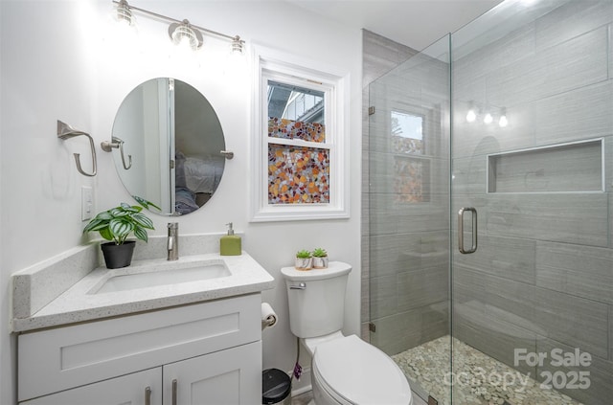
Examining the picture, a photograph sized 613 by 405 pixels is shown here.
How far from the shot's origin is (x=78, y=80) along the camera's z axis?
105cm

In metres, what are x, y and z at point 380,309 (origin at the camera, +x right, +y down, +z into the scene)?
(0.53, 0.77, 1.88)

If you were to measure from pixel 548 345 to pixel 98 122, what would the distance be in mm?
2557

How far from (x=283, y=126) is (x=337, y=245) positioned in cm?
87

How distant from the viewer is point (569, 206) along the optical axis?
133 centimetres

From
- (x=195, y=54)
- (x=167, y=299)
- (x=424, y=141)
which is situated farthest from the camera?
(x=424, y=141)

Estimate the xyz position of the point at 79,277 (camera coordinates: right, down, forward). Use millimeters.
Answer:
(-846, 278, 974)

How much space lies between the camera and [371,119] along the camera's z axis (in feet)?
6.19

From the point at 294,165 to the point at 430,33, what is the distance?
1.44m

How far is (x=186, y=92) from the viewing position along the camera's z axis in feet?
4.57

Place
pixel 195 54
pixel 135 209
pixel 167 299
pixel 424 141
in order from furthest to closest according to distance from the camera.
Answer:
pixel 424 141, pixel 195 54, pixel 135 209, pixel 167 299

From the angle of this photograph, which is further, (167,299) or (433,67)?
(433,67)

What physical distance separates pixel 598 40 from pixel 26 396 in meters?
2.50

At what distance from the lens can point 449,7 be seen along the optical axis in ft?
5.52

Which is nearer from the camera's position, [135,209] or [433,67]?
[135,209]

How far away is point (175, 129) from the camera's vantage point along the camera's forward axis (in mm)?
1383

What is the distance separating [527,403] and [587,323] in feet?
1.74

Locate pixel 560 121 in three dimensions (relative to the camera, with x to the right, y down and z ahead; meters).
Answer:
(1.33, -0.43, 1.37)

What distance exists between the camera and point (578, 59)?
128 centimetres

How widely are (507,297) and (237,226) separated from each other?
1671mm

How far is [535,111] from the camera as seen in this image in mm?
1444

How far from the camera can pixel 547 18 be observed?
1324mm

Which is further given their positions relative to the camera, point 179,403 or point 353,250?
point 353,250
